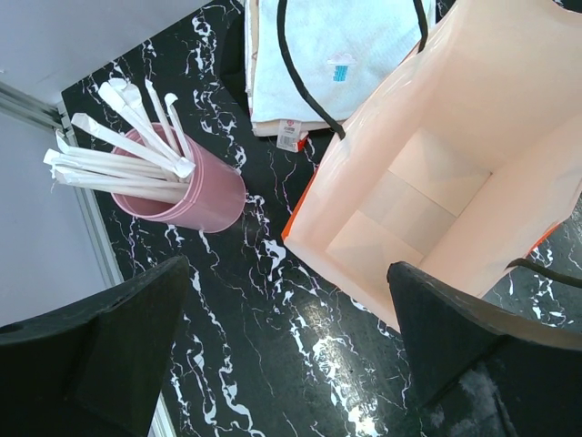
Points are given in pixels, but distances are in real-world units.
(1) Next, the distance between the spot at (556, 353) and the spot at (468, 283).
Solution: 17.5 centimetres
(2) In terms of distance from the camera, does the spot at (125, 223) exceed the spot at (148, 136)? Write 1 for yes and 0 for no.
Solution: 1
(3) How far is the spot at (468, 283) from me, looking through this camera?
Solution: 21.8 centimetres
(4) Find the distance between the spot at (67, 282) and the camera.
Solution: 51.6 centimetres
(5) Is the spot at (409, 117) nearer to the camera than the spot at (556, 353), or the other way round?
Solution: the spot at (556, 353)
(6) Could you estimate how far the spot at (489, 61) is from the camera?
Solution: 26.1 centimetres
